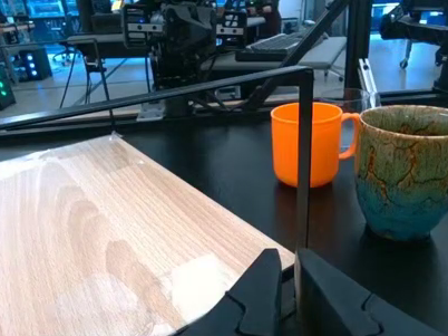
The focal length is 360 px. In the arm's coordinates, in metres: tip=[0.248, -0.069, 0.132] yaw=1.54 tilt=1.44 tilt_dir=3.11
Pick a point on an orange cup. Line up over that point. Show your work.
Orange cup: pixel (330, 116)
Spot straight below the gripper: below the image
Offset right in the image: about 0.081 m
Offset up in the image: about 0.358 m
Image right, in the arm's axes = (cos(yaw), sin(yaw)) = (cos(1.54), sin(1.54)) = (0.031, 1.000)
Image up, in the arm's axes = (-sin(yaw), cos(yaw)) = (-1.000, 0.031)
Move = offset right * image right + offset up * image up = 0.081 * (0.031, 1.000) + 0.358 * (-1.000, 0.031) = (-0.355, 0.092) m
Goal = tip + move = (0.248, -0.069) + (-0.355, 0.092) = (-0.107, 0.023) m
Length of the move = sqrt((-0.355)^2 + 0.092^2) = 0.367 m
Lined up already (within 0.02 m)? 0.367 >= 0.02, so no
